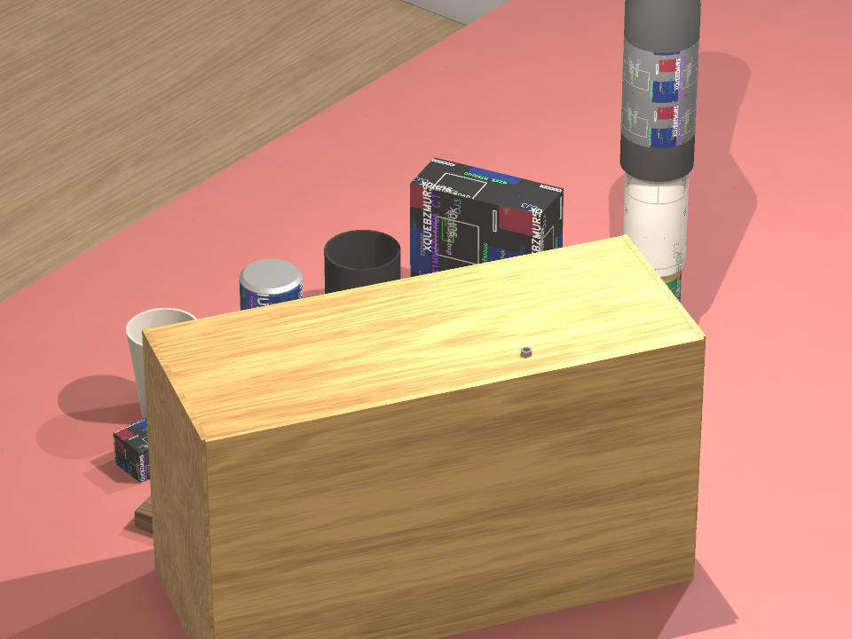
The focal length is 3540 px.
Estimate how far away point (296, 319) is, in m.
3.335
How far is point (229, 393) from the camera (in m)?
3.232
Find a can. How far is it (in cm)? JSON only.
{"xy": [658, 221], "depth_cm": 364.9}
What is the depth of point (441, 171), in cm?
371.1
